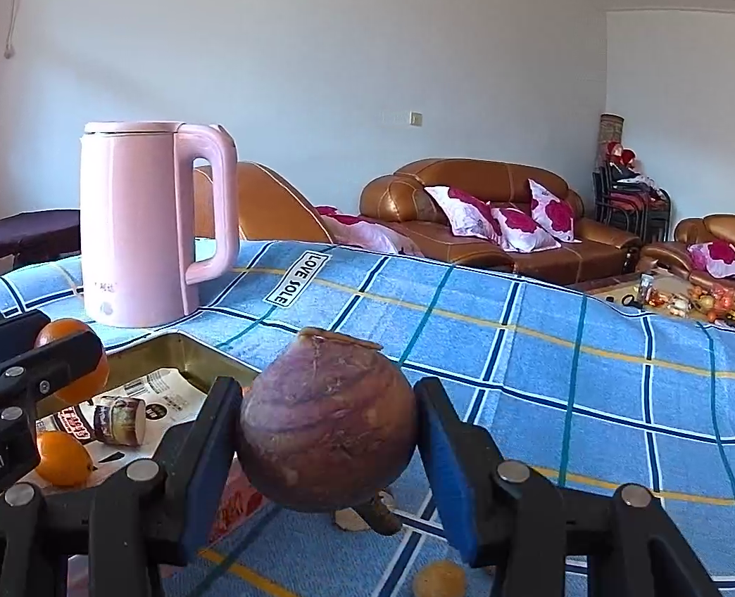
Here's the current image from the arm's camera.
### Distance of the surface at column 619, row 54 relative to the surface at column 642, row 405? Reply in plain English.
About 15.5 ft apart.

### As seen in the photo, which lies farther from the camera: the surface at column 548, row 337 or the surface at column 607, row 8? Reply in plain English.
That would be the surface at column 607, row 8.

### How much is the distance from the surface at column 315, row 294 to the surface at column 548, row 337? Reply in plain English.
I'd say 0.8 ft.

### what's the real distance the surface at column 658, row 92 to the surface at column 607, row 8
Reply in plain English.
Somewhere around 3.6 ft.

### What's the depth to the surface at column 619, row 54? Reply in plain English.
About 11.2 ft.

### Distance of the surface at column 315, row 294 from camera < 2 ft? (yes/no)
yes

